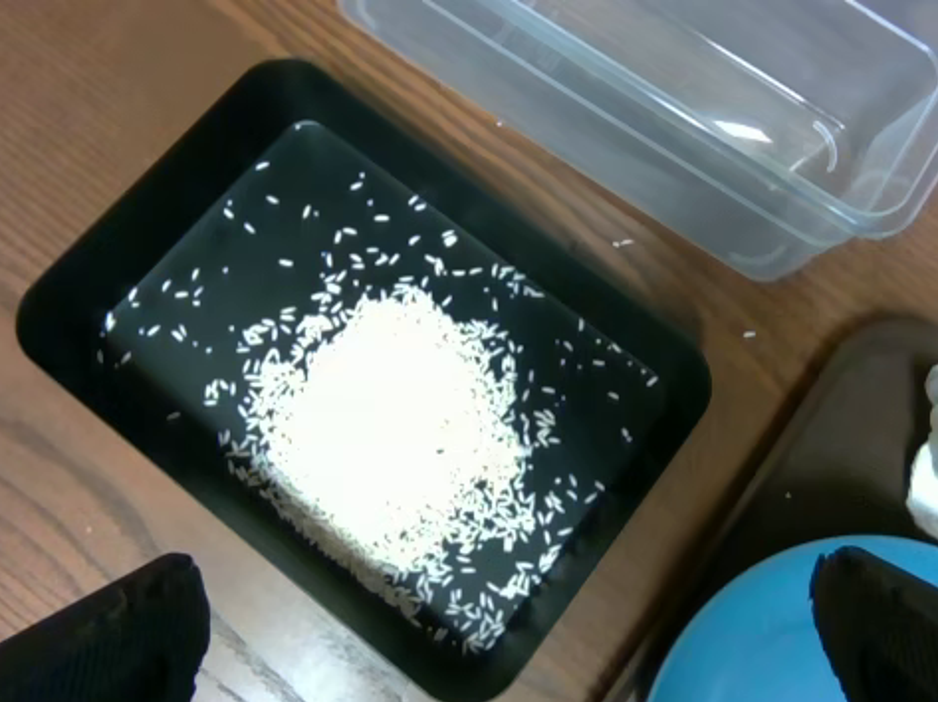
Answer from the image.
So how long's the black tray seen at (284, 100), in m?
Probably 0.277 metres.

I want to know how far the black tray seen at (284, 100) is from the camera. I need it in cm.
Depth: 33.1 centimetres.

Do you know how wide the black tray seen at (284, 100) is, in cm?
Something like 19.6 centimetres.

